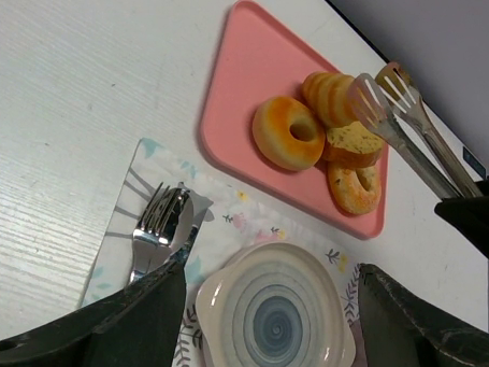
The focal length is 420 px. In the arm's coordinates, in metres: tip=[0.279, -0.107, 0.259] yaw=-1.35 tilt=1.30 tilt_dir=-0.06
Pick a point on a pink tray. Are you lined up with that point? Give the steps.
Pink tray: at (263, 60)
Where the gripper would land if lowered vertically: (55, 314)
Gap right in the image ≈ 0.182 m
Gap up in the image ≈ 0.317 m
Image right, in the arm's axes = (cos(yaw), sin(yaw)) = (cos(-1.35), sin(-1.35)) = (0.219, -0.976)
Image up, in the arm's axes = (-sin(yaw), cos(yaw)) = (0.976, 0.219)
Move = gap right × image right + gap up × image up = 0.182 × (0.219, -0.976) + 0.317 × (0.976, 0.219) = (0.349, -0.108) m
New position = tip + move = (0.279, -0.107) + (0.349, -0.108) = (0.628, -0.215) m
Distance to move = √(0.349² + (-0.108)²) = 0.365 m
Lined up (within 0.02 m)? 0.365 ≥ 0.02, so no
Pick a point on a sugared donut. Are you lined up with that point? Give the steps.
Sugared donut: at (289, 136)
Where the gripper would land if lowered vertically: (55, 314)
Gap right in the image ≈ 0.196 m
Gap up in the image ≈ 0.206 m
Image right, in the arm's axes = (cos(yaw), sin(yaw)) = (cos(-1.35), sin(-1.35)) = (0.219, -0.976)
Image up, in the arm's axes = (-sin(yaw), cos(yaw)) = (0.976, 0.219)
Move = gap right × image right + gap up × image up = 0.196 × (0.219, -0.976) + 0.206 × (0.976, 0.219) = (0.244, -0.146) m
New position = tip + move = (0.279, -0.107) + (0.244, -0.146) = (0.523, -0.253) m
Distance to move = √(0.244² + (-0.146)²) = 0.284 m
Lined up (within 0.02 m)? 0.284 ≥ 0.02, so no
